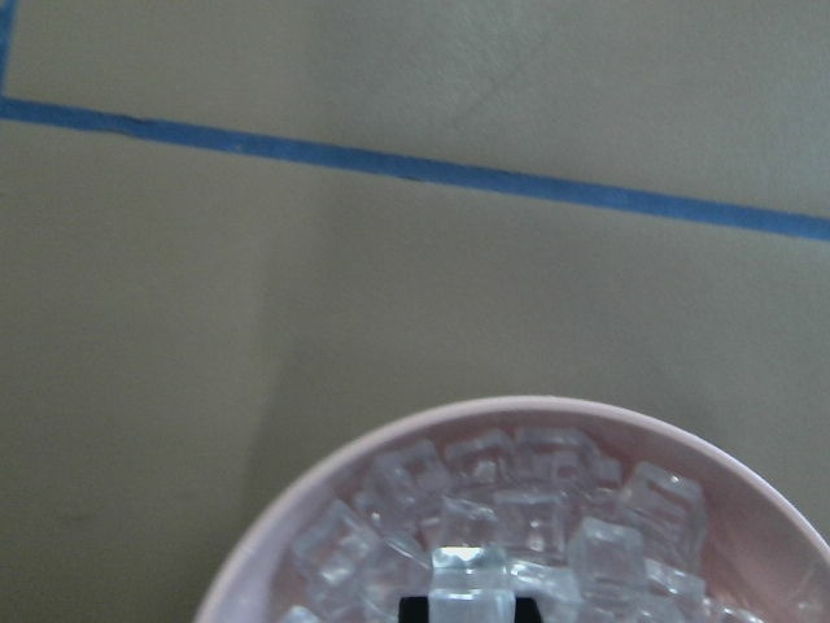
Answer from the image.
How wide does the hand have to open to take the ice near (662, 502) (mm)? 30
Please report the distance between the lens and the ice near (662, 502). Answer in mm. 202
